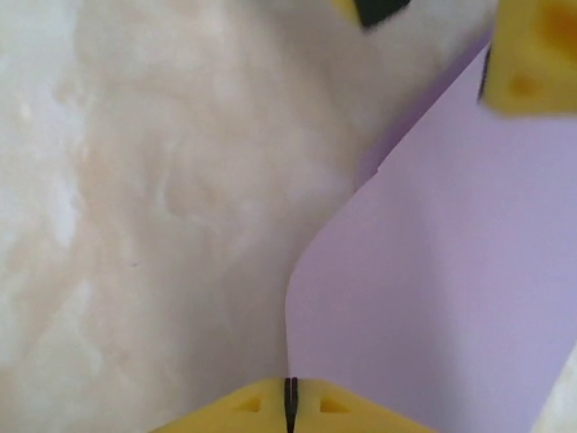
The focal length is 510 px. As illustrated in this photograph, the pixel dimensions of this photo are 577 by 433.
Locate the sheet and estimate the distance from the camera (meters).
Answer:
(483, 286), 0.167 meters

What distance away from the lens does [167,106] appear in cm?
13.3

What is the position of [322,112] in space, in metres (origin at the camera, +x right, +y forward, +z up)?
(0.010, 0.154, 0.031)

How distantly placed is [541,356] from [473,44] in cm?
11.3

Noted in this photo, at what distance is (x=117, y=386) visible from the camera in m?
0.116

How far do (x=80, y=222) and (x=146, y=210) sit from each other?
16 mm

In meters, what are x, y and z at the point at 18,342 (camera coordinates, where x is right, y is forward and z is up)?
(-0.058, 0.109, -0.027)

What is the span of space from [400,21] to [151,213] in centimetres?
10.9

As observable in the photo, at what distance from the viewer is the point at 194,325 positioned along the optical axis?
12.6 cm

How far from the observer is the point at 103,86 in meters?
0.127

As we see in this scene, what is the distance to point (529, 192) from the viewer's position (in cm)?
18.5

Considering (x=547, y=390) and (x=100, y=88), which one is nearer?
(x=100, y=88)

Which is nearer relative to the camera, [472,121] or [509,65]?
[509,65]

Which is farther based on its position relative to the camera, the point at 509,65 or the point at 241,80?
the point at 241,80

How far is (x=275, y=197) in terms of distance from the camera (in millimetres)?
142

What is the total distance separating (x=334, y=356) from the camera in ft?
0.454

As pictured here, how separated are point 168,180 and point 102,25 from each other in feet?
0.141

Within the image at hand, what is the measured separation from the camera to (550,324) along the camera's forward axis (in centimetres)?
17.8
